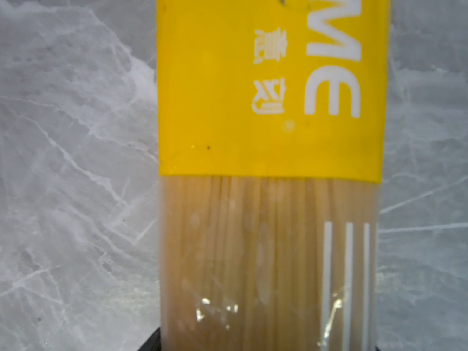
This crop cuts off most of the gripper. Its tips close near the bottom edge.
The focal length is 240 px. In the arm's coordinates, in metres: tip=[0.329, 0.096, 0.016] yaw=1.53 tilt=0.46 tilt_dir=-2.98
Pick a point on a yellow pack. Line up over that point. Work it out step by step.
Yellow pack: pixel (273, 71)
Where the gripper would land: (260, 330)
Error right in the image ≈ 0.006 m
Error up in the image ≈ 0.085 m
Image right, in the arm's axes = (cos(yaw), sin(yaw)) = (cos(1.53), sin(1.53)) = (0.041, 0.999)
Image up, in the arm's axes = (-sin(yaw), cos(yaw)) = (-0.999, 0.041)
Move = error right * image right + error up * image up = 0.006 * (0.041, 0.999) + 0.085 * (-0.999, 0.041) = (-0.085, 0.009) m
Goal = tip + move = (0.329, 0.096) + (-0.085, 0.009) = (0.244, 0.105) m
Length of the move = sqrt((-0.085)^2 + 0.009^2) = 0.085 m
Already lined up (within 0.02 m)? 0.085 >= 0.02, so no
